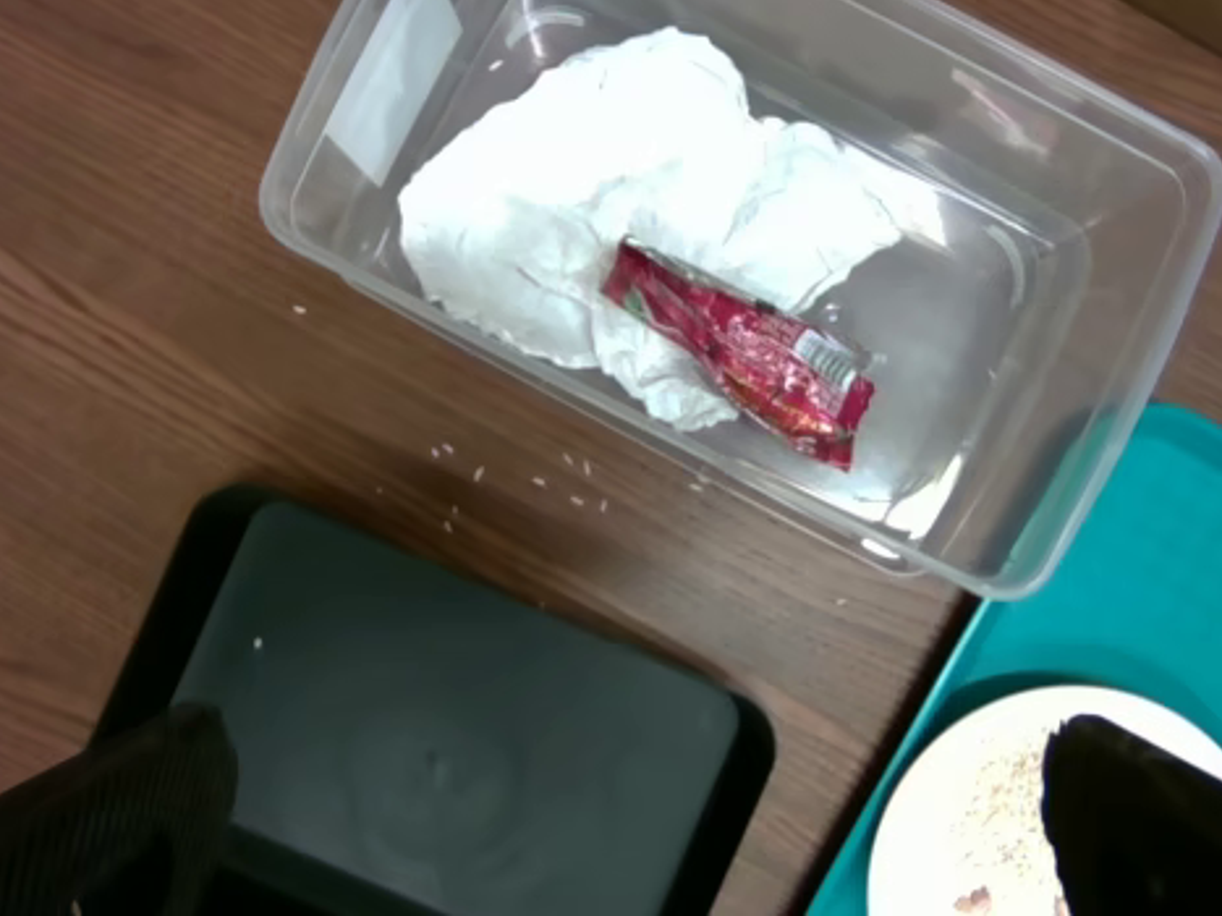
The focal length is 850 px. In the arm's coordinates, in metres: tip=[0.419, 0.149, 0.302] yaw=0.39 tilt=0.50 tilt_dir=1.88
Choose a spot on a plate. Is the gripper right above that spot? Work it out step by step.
Plate: at (917, 875)
Spot straight below the gripper: (614, 548)
Gap right in the image ≈ 0.142 m
Gap up in the image ≈ -0.150 m
Image right, in the arm's axes = (cos(yaw), sin(yaw)) = (cos(0.39), sin(0.39)) = (0.925, 0.380)
Image up, in the arm's axes = (-sin(yaw), cos(yaw)) = (-0.380, 0.925)
Move = gap right × image right + gap up × image up = 0.142 × (0.925, 0.380) + (-0.150) × (-0.380, 0.925) = (0.188, -0.085) m
Goal = tip + move = (0.419, 0.149) + (0.188, -0.085) = (0.607, 0.064) m
Length of the move = √(0.188² + (-0.085)²) = 0.206 m
Lined up (within 0.02 m)? 0.206 ≥ 0.02, so no
